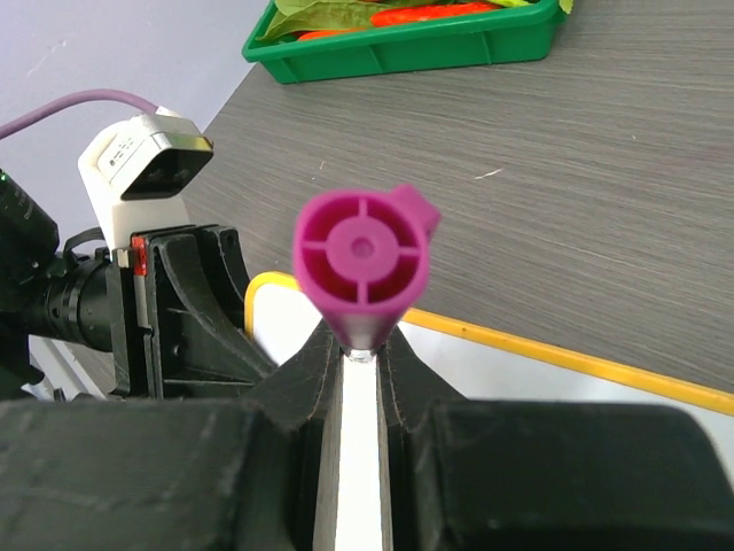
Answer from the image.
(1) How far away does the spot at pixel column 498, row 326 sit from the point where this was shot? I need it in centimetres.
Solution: approximately 32.8 cm
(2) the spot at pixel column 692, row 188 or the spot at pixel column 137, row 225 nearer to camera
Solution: the spot at pixel column 137, row 225
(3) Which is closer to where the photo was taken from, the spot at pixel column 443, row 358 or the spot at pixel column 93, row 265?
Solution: the spot at pixel column 443, row 358
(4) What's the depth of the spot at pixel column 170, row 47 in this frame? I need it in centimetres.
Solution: approximately 58.6 cm
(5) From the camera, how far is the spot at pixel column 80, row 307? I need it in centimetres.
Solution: approximately 24.7 cm
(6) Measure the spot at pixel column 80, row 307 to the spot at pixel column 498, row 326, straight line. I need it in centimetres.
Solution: approximately 26.8 cm
